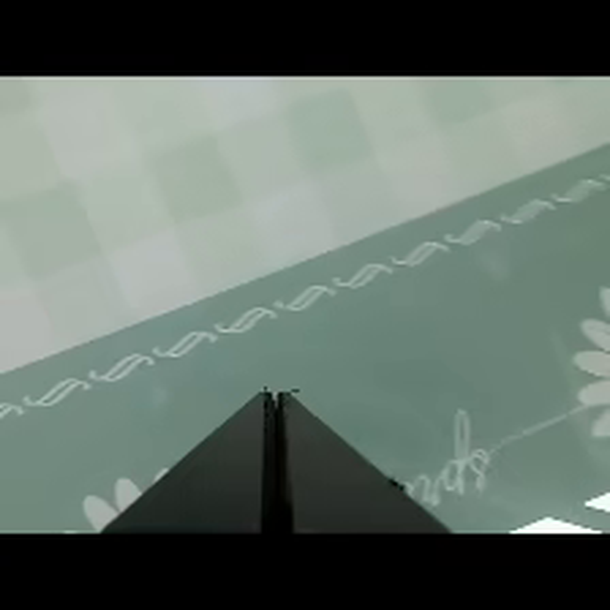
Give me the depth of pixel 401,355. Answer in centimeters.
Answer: Approximately 36.5 centimeters
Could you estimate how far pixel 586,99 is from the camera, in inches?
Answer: Approximately 15.4 inches
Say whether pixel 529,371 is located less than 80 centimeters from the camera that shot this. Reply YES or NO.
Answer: YES
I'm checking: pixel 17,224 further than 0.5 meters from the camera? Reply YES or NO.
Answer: NO
